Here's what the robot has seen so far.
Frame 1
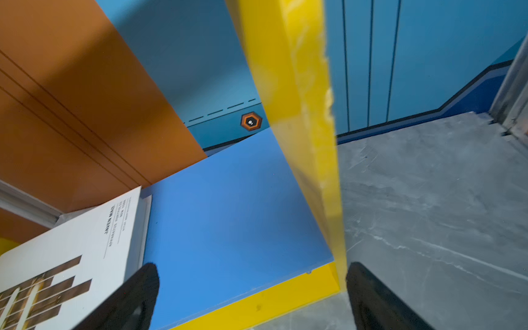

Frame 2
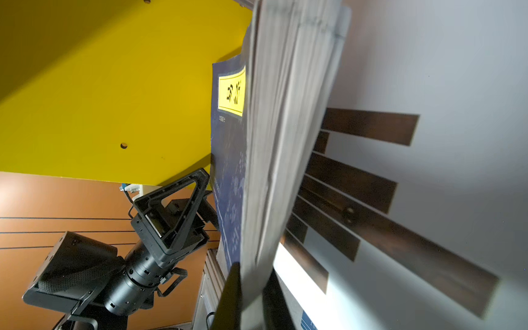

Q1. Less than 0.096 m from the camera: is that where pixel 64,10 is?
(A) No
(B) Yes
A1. (A) No

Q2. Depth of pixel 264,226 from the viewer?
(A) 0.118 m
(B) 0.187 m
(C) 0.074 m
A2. (C) 0.074 m

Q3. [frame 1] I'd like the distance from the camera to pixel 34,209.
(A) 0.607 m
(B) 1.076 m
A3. (A) 0.607 m

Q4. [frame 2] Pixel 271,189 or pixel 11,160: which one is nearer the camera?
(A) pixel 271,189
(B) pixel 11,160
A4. (A) pixel 271,189

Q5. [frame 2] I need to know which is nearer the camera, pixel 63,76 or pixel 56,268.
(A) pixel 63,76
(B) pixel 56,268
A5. (A) pixel 63,76

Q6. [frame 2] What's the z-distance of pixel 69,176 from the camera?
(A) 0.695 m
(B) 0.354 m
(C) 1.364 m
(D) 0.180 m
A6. (D) 0.180 m

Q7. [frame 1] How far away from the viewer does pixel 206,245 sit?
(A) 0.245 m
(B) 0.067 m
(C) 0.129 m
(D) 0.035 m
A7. (A) 0.245 m

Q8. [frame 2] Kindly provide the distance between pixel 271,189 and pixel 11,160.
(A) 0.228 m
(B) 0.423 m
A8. (A) 0.228 m

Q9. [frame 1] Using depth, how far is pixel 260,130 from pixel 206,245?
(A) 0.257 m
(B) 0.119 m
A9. (A) 0.257 m

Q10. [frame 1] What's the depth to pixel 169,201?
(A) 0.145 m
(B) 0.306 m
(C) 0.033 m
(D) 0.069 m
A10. (B) 0.306 m

